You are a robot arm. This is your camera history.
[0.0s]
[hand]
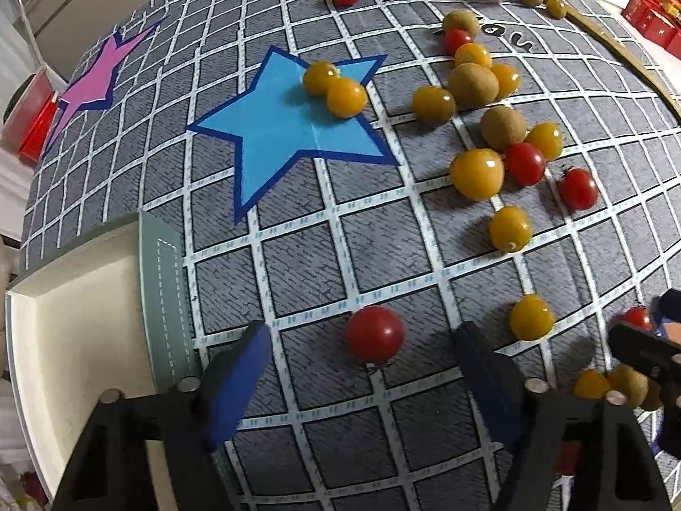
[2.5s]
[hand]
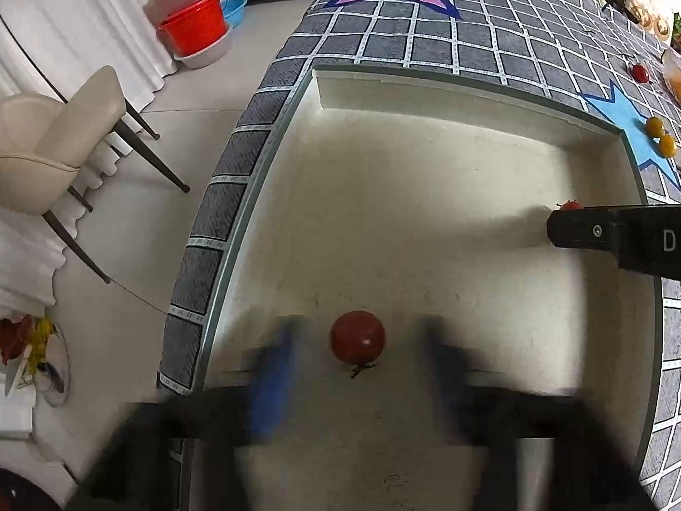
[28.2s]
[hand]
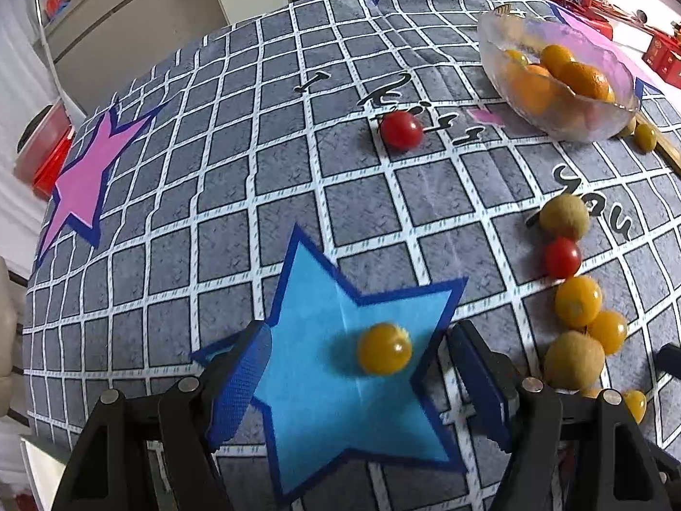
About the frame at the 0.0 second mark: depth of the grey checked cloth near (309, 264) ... 13.2 centimetres
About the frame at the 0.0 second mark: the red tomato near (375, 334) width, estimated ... 2.2 centimetres
